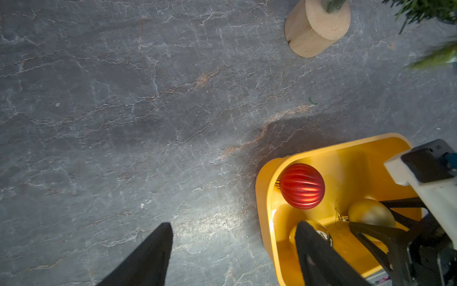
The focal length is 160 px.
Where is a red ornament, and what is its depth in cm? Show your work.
Pixel: (302, 186)
Opposite edges: (279, 186), (324, 186)
Size in pixels = 324 - 279 = 45 px
Physical size ≈ 5.4 cm
Depth = focal length · physical size / size in pixels = 160 · 5.4 / 45 = 19.2 cm
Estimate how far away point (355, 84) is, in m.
0.29
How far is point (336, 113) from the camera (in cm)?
28.1
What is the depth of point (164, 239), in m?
0.09
